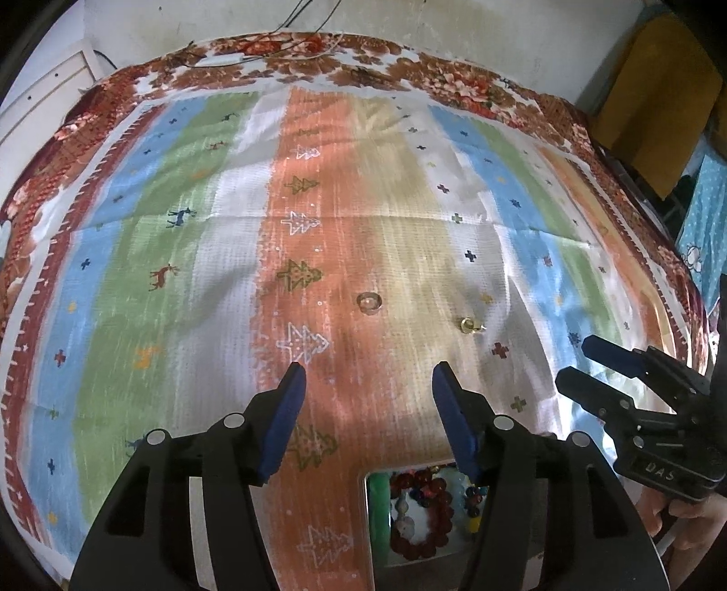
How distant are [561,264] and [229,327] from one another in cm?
43.5

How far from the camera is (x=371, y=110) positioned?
0.449 meters

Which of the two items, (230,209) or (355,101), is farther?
(355,101)

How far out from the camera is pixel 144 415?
15.1 cm

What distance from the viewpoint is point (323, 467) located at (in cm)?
17.5

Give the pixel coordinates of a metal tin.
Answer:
(380, 559)

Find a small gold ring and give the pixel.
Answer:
[468, 324]

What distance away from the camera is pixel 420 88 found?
1.870 feet

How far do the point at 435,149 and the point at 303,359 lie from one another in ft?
1.287

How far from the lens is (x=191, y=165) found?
29.4cm

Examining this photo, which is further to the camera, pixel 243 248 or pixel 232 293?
pixel 243 248

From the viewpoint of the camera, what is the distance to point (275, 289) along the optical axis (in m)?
0.237

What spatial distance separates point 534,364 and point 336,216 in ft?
0.866

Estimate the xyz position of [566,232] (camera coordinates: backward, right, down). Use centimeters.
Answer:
(-40.0, 35.6, -12.2)

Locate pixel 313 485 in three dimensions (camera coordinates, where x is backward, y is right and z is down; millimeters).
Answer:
(-165, -39, 132)

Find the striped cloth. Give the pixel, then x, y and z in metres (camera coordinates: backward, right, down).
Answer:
[150, 255], at (-0.221, -0.225, -0.046)

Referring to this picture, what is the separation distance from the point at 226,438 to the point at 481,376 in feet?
0.738

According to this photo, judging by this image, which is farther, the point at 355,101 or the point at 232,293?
the point at 355,101

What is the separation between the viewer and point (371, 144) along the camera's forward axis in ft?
1.257

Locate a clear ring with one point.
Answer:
(368, 301)

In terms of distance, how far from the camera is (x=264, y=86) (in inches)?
17.47
